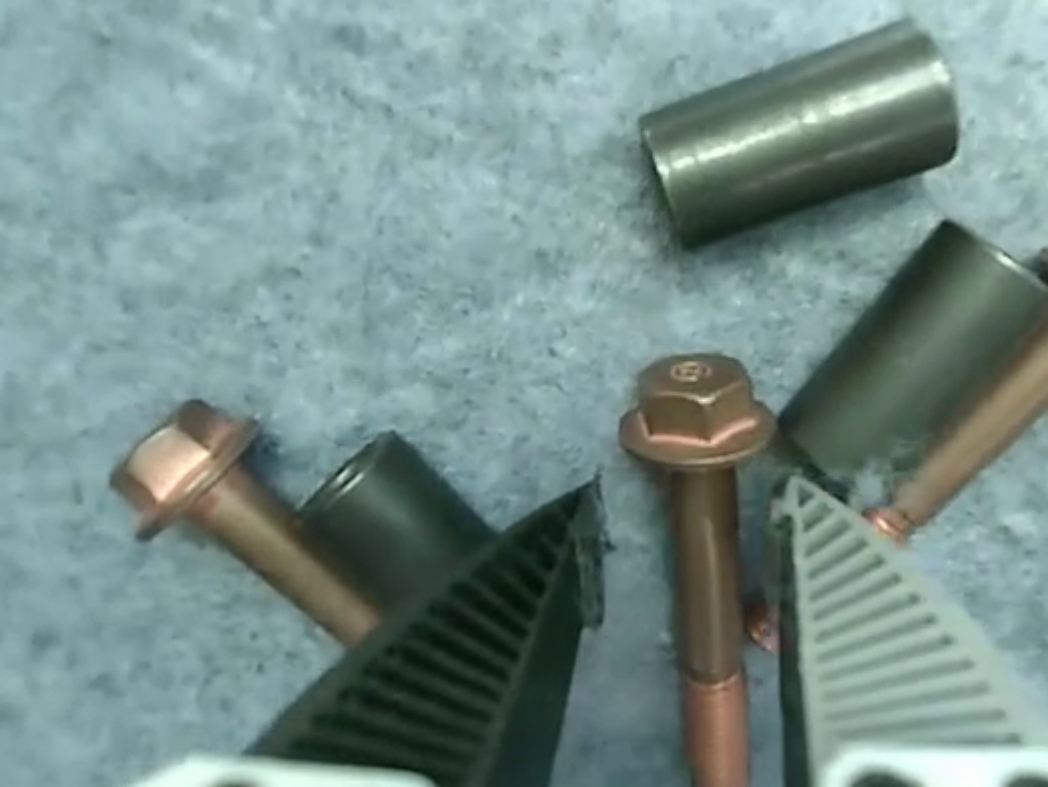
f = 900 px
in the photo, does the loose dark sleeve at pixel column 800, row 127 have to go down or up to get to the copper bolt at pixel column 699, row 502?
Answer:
down
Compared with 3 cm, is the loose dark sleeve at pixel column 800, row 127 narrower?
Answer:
yes
